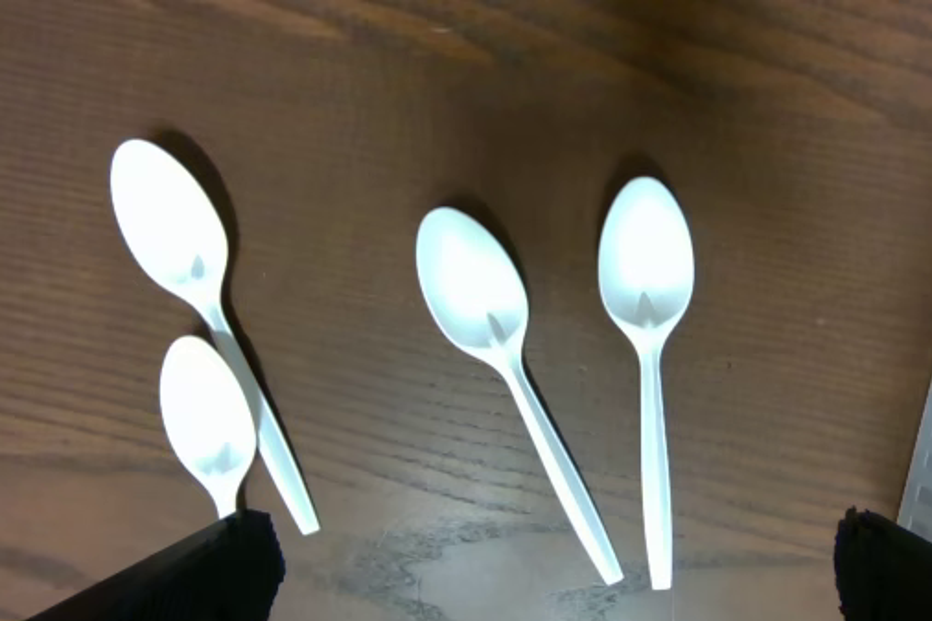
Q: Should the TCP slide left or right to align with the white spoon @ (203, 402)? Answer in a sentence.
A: That's left.
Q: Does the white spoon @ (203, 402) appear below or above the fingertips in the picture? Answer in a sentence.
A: In the picture, the white spoon @ (203, 402) is above the fingertips.
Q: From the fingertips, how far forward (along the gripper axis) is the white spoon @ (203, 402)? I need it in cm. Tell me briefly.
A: 12.9 cm from the fingertips.
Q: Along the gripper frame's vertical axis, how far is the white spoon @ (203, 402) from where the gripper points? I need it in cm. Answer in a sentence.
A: You'd move 5.6 cm down.
